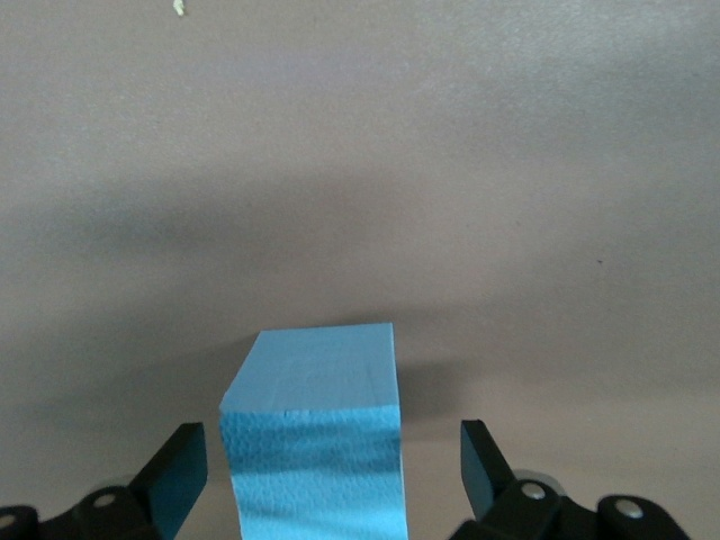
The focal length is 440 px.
Query: ok so the spot at [158, 397] and the spot at [550, 78], which one is further away from the camera in this shot
Use a full sentence.
Result: Measured from the camera, the farther of the spot at [158, 397] and the spot at [550, 78] is the spot at [158, 397].
Query: What is the Euclidean distance between the spot at [563, 34] and the spot at [106, 232]? Use a full sentence.
Result: The spot at [563, 34] and the spot at [106, 232] are 0.189 m apart.
Query: What's farther from the viewpoint: the spot at [448, 475] or the spot at [563, 34]? Use a full sentence.
Result: Checking the spot at [448, 475] against the spot at [563, 34], the farther from the camera turns out to be the spot at [448, 475].
Query: Give the depth of the spot at [102, 307] relative to the camera. Use a full sentence.
Result: The camera sees the spot at [102, 307] at a depth of 0.185 m.
Query: Give an estimate of the distance between the spot at [102, 307] and the spot at [158, 397]. Use a full sentence.
Result: The segment joining the spot at [102, 307] and the spot at [158, 397] has a length of 0.048 m.
Query: Could you estimate how far the spot at [106, 232] is from the camera? Use a full sentence.
Result: Seen from the camera, the spot at [106, 232] lies at a depth of 0.176 m.
